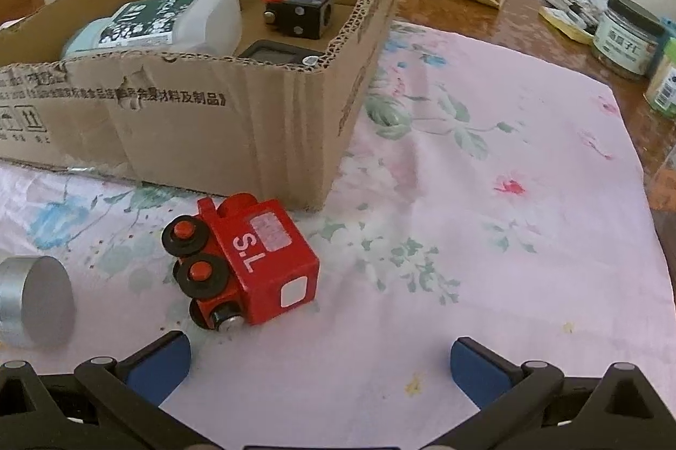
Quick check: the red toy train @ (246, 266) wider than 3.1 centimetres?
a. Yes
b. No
a. Yes
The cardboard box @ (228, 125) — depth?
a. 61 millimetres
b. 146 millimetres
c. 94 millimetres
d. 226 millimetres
b. 146 millimetres
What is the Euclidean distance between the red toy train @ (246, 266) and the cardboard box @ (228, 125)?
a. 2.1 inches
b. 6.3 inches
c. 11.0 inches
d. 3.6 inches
a. 2.1 inches
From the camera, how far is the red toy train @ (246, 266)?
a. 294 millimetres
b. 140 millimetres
b. 140 millimetres
